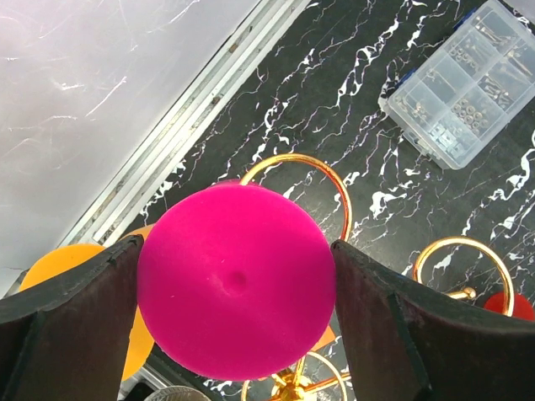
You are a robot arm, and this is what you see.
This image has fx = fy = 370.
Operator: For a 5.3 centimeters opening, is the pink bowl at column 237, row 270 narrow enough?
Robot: no
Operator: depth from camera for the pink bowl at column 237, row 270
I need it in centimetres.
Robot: 13
